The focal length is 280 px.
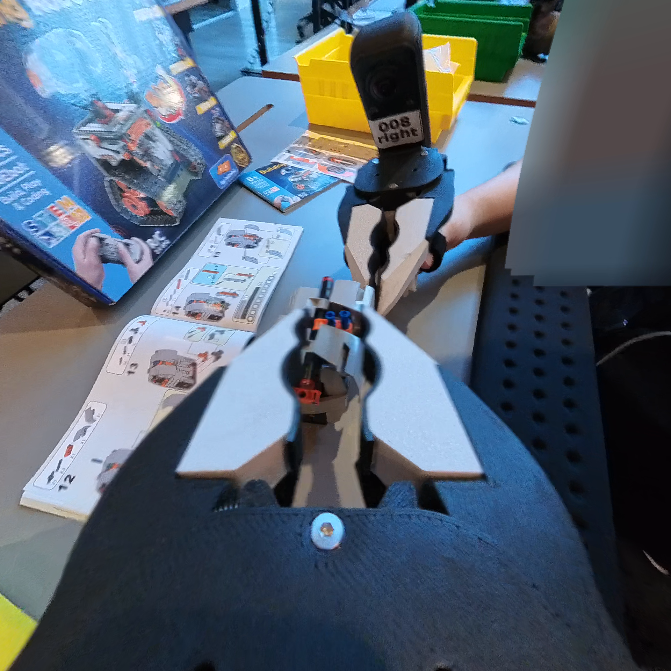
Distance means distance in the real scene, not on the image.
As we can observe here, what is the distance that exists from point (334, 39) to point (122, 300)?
2.207 feet

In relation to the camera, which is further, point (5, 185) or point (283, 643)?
point (5, 185)

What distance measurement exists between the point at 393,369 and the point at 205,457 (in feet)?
0.193

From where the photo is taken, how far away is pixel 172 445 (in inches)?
2.74

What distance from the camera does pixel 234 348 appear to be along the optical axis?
0.273m

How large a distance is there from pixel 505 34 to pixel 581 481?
3.039ft

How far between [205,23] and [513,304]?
595.4cm

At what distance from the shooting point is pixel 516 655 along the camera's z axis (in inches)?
1.48

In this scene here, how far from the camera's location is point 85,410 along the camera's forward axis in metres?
0.252

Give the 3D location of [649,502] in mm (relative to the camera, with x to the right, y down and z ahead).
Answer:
(266, 141, 238)

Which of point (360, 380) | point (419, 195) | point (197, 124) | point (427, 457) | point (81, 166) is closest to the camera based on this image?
point (427, 457)

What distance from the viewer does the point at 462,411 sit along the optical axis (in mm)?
78

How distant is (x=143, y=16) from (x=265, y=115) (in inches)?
12.83

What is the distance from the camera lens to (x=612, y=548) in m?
0.178

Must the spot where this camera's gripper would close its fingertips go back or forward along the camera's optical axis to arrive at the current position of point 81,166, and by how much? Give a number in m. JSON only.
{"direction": "forward", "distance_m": 0.117}

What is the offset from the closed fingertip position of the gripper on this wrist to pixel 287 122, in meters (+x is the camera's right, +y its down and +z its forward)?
(-0.100, -0.430, 0.436)

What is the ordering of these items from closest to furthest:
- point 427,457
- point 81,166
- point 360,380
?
point 427,457, point 360,380, point 81,166

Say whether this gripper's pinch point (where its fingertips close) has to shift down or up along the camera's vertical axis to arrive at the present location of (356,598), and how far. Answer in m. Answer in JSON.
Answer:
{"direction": "down", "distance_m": 0.054}

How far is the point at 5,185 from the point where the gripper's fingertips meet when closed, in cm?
29.9

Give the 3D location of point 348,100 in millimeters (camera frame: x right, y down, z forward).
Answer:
(24, -433, 519)

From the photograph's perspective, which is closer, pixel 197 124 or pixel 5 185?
pixel 5 185

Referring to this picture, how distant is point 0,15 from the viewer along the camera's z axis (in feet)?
0.740

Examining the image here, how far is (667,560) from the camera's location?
248 mm

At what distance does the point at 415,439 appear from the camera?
7.0 cm

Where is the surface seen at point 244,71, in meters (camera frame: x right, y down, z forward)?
(-0.937, -2.713, 2.896)

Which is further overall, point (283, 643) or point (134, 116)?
point (134, 116)

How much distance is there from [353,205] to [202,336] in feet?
0.617
